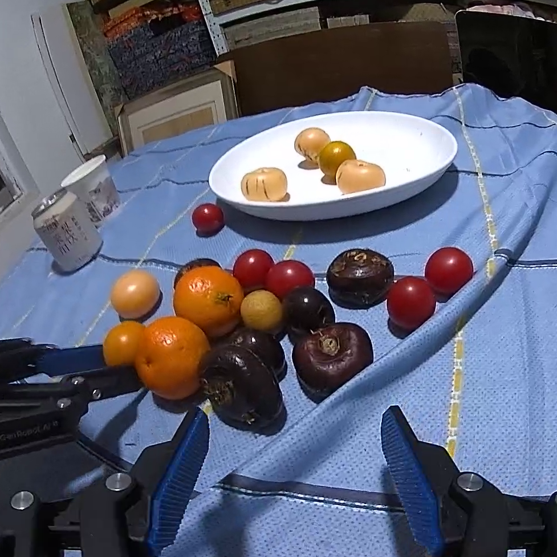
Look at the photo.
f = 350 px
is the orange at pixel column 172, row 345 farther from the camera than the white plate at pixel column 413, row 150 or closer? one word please closer
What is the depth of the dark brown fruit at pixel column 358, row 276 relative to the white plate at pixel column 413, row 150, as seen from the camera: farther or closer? closer
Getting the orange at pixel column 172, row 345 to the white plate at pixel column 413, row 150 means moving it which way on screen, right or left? right
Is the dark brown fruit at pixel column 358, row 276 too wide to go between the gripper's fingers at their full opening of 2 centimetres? yep
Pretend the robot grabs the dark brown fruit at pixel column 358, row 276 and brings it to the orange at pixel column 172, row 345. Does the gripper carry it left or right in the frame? left
